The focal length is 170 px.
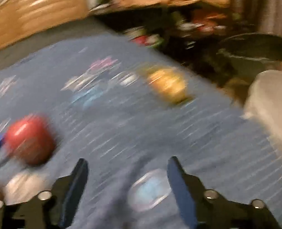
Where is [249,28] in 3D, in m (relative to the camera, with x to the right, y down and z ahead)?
(0.893, -0.699, 1.045)

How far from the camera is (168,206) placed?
0.498 ft

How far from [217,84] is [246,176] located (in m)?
1.263

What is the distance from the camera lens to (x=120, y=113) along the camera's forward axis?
27.2cm

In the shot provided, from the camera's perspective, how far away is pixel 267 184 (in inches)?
6.04

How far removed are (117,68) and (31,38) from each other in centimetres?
128.5

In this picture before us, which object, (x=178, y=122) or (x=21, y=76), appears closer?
(x=178, y=122)

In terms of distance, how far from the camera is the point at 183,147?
0.208m

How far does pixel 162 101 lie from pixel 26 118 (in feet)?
0.721

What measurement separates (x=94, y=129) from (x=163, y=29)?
4.059ft

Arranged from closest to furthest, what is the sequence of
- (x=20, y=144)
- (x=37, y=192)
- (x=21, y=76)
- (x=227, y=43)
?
1. (x=37, y=192)
2. (x=20, y=144)
3. (x=21, y=76)
4. (x=227, y=43)

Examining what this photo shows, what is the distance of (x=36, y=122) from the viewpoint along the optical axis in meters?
0.217

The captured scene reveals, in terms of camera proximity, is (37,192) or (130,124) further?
(130,124)

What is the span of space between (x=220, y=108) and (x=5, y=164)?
37.9cm

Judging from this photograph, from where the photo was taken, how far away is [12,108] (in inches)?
13.92

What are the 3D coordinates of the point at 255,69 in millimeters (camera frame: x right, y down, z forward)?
(737, -295, 893)

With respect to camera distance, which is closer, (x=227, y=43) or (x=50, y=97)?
(x=50, y=97)

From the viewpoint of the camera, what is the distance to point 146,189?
168 millimetres

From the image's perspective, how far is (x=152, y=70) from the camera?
310 millimetres

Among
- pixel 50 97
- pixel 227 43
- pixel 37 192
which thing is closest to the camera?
pixel 37 192

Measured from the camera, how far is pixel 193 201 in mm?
71

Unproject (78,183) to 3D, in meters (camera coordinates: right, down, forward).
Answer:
(-0.035, 0.039, 0.087)

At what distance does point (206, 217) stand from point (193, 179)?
0.027 metres
